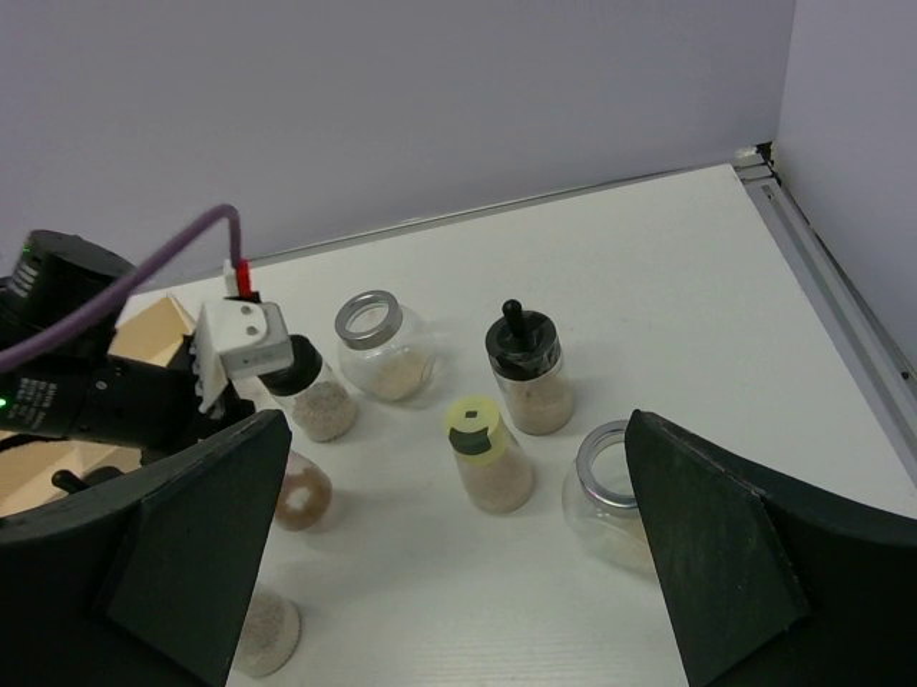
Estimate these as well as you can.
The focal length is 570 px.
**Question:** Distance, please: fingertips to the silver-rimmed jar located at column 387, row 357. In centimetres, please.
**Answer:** 41.9 centimetres

